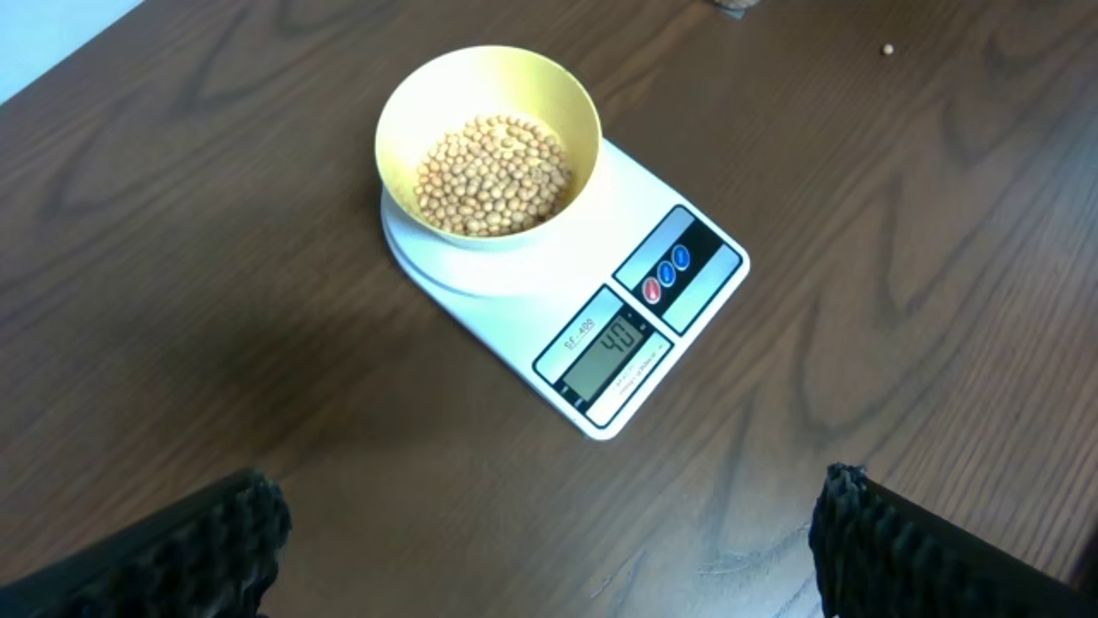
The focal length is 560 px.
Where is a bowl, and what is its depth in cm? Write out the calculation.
Location: (482, 79)
Edges: (376, 148), (601, 148)
Size in the image = 601 - 376 = 225 px
True size ≈ 11.9 cm
Depth = focal length × true size / size in the image = 560 × 11.9 / 225 = 29.6 cm
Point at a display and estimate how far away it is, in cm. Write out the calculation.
Location: (608, 352)
Edges: (574, 392), (632, 324)
Size in the image = √((632 - 574)² + (392 - 324)²) = 89 px
True size ≈ 5.3 cm
Depth = focal length × true size / size in the image = 560 × 5.3 / 89 = 33.3 cm
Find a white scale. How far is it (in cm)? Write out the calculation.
Location: (589, 306)
Edges: (478, 337), (630, 159)
Size in the image = √((630 - 478)² + (337 - 159)²) = 234 px
True size ≈ 15.0 cm
Depth = focal length × true size / size in the image = 560 × 15.0 / 234 = 35.9 cm
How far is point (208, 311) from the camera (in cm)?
34.7
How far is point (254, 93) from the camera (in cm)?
40.1
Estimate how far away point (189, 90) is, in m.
0.401
